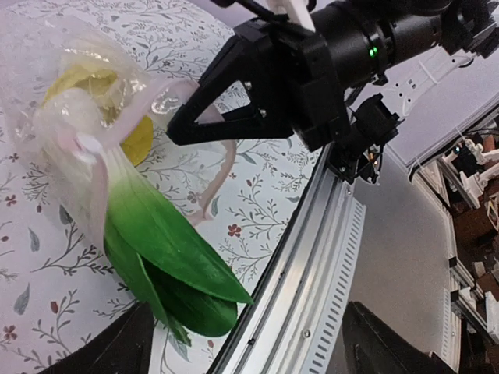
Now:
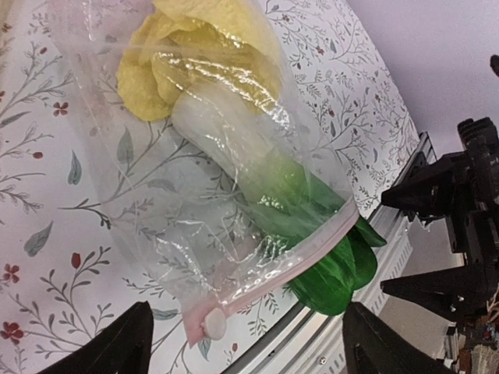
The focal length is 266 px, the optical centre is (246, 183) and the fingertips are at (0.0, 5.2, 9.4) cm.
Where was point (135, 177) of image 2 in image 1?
[78, 231]
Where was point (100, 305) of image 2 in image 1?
[83, 337]
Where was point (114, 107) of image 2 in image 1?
[47, 186]
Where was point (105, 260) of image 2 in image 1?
[76, 300]
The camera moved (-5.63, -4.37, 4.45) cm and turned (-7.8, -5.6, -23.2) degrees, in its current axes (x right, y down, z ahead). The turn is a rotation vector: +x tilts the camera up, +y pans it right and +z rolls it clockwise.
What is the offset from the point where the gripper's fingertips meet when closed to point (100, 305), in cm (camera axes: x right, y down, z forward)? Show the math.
Same point in image 1: (83, 337)
Lens distortion: large, but it has little effect on this depth
Corrected for the turn = (83, 337) rotated by (7.8, 5.6, 23.2) degrees = (88, 224)
Disparity in y = 224 - 305 = -81 px
Pixels from centre = 224 - 183 = 41 px
Depth = (focal length · move down - pixels from centre · move ahead) / disparity = (266 · (-4.37) - 41 · 4.45) / (-81) = (-1162.42 - 182.45) / (-81) = -1344.87 / (-81) = 16.6 cm
Right of the camera ≈ -11.1 cm
Down from the camera ≈ 9.3 cm
From the fingertips = (right, down, depth) - fingertips = (-11.1, 9.3, 16.6) - (0.0, 5.2, 9.4) = (-11.1, 4.1, 7.2) cm
If I closed now, would that point be between the fingertips? no
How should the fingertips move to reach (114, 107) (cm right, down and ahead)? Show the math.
Same point in image 1: (47, 186)
Lens distortion: too large to triangulate
Estimated depth ≈ 19.9 cm
Right of the camera ≈ -11.2 cm
Down from the camera ≈ -6.4 cm
From the fingertips = (right, down, depth) - fingertips = (-11.2, -6.4, 19.9) - (0.0, 5.2, 9.4) = (-11.2, -11.6, 10.5) cm
If I closed now, would that point be between the fingertips? no
